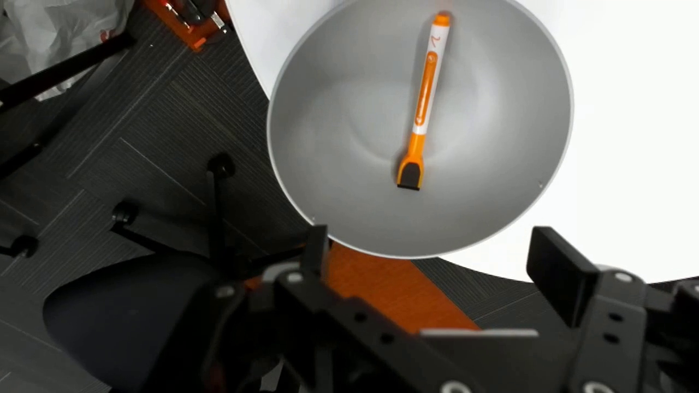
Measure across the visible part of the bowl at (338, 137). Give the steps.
Physical size: about 17.2 cm
Opposite edges: (267, 129), (572, 129)
Size in the image = 572 - 267 = 305 px
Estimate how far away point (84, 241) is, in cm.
144.8
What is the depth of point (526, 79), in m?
0.24
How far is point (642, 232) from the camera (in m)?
0.35
